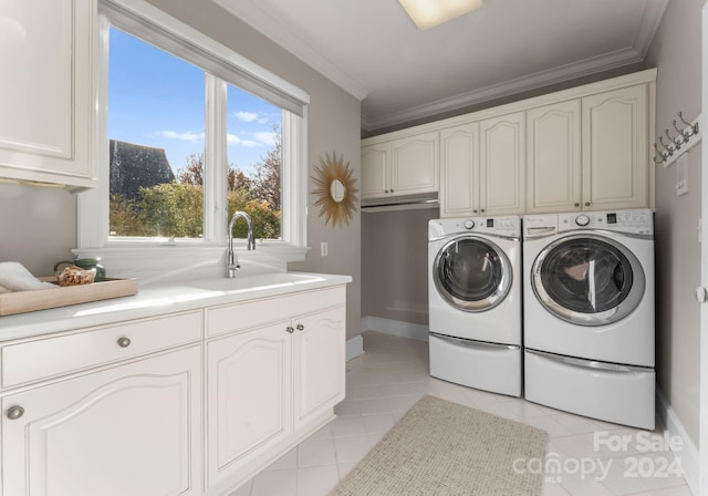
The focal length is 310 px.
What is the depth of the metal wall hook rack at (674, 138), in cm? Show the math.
Opposite edges: (698, 115), (658, 164)
Physical size ≈ 31.9 cm
Size in pixels = √((698 - 658)² + (164 - 115)²) = 63 px
Distance from the camera = focal length × physical size / size in pixels = 310 × 31.9 / 63 = 157.0 cm
